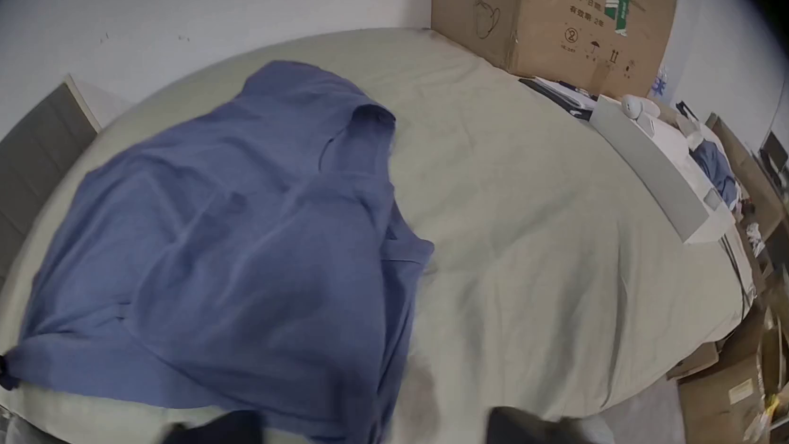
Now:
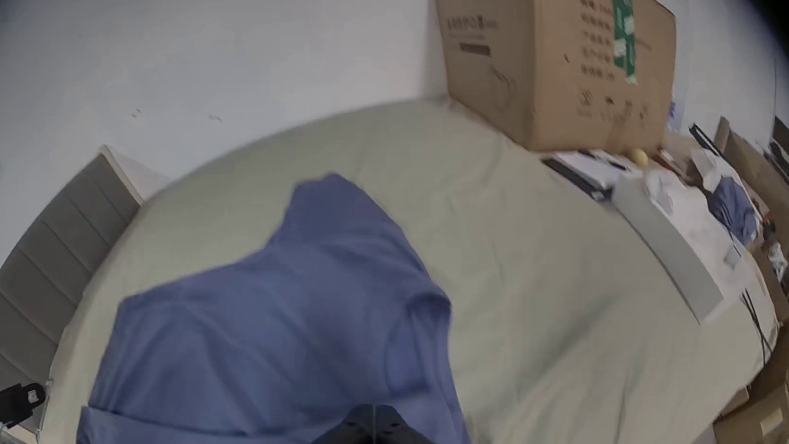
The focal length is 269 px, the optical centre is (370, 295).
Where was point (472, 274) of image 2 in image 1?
[438, 138]
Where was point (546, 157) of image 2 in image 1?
[524, 78]
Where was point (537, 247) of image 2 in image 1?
[510, 130]
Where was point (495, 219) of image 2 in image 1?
[466, 105]
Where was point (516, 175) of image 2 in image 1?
[491, 83]
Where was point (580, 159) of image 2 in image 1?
[560, 86]
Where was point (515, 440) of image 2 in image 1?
[496, 295]
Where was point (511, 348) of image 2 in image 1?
[483, 200]
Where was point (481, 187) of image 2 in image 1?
[453, 84]
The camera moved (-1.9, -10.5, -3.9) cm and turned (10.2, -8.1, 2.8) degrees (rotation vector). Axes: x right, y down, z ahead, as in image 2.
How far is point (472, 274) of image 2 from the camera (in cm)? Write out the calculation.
In image 1: (438, 138)
Lens distortion: too large to triangulate
Estimated depth ≈ 31.2 cm
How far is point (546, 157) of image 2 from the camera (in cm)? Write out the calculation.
In image 1: (524, 78)
Lens distortion: too large to triangulate
Estimated depth ≈ 45.2 cm
